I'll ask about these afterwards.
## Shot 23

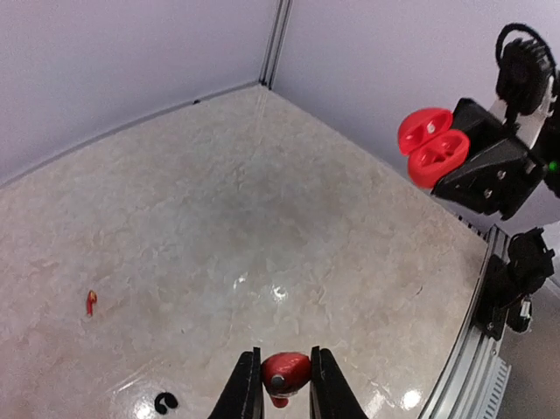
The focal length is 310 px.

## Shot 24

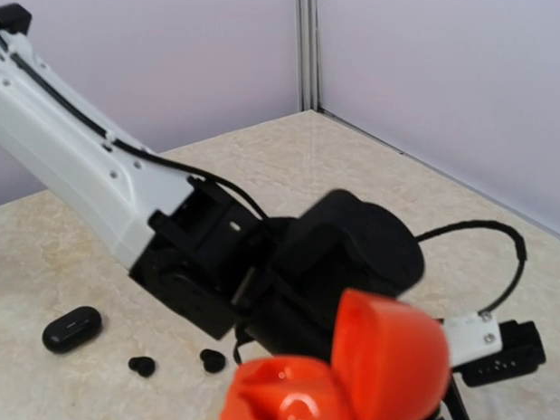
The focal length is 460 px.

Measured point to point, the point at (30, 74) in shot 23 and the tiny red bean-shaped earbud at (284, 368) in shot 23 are 0.573 m apart.
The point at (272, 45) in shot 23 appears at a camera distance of 0.779 m.
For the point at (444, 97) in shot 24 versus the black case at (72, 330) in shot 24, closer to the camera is the black case at (72, 330) in shot 24.
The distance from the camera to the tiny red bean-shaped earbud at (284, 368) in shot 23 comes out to 0.083 m.
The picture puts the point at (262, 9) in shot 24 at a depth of 0.875 m.
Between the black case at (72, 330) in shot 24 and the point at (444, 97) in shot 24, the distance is 0.629 m.
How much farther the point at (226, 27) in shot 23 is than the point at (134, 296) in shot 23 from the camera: 0.284 m.
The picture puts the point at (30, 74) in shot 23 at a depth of 0.361 m.
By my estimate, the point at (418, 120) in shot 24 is 0.779 m from the camera.
